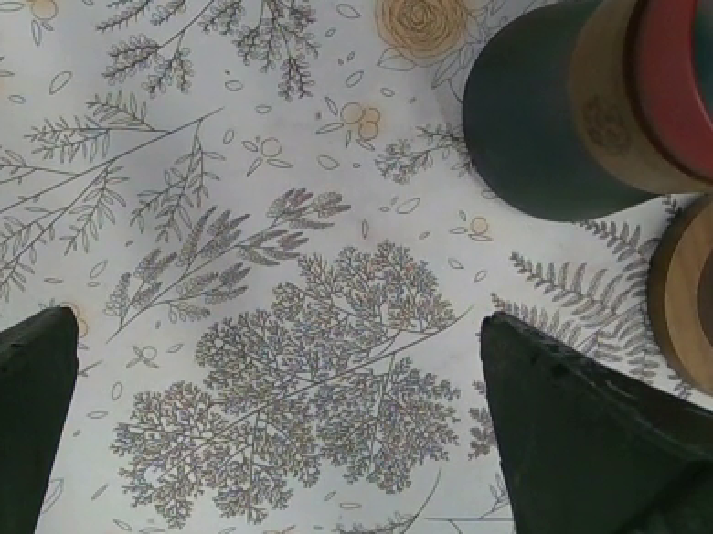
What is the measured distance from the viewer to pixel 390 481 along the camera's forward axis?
0.310m

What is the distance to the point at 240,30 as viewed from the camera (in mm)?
283

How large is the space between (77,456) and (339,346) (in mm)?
115

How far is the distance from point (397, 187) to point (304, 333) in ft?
0.237

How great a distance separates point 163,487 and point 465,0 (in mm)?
238

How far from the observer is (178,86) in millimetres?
279

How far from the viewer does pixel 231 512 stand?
29.7 cm

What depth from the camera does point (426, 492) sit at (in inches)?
12.35

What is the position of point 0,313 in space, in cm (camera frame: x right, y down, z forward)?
(-14.1, 1.9, 27.1)

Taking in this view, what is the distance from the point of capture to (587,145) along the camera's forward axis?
9.37 inches

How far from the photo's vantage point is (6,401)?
10.7 cm

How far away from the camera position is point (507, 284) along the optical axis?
31.4 cm

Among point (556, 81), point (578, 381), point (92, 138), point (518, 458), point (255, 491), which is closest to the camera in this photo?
point (578, 381)

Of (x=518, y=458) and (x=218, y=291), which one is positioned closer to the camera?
(x=518, y=458)

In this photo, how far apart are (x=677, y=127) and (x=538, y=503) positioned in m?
0.119

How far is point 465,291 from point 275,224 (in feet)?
0.283

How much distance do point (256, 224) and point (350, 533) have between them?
13.7 cm

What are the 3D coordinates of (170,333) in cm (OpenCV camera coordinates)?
(-7.6, 2.7, 28.6)

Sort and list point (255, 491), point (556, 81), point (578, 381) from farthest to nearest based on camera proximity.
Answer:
1. point (255, 491)
2. point (556, 81)
3. point (578, 381)

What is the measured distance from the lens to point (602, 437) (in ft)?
0.319

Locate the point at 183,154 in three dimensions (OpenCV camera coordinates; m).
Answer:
(-0.070, -0.045, 0.282)

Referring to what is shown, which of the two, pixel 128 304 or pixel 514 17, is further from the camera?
pixel 514 17
